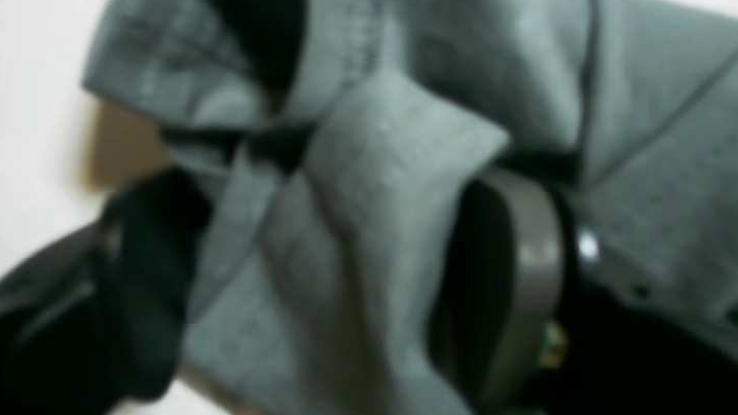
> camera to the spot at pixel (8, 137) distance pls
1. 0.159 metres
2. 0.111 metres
2.
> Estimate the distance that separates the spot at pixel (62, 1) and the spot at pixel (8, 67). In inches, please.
0.7 inches
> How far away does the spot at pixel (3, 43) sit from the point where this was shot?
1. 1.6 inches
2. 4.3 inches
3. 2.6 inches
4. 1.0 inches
2.
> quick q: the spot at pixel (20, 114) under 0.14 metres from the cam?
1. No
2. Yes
2.
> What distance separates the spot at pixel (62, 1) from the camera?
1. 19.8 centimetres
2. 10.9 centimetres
2.
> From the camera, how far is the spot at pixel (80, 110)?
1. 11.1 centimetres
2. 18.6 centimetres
1.
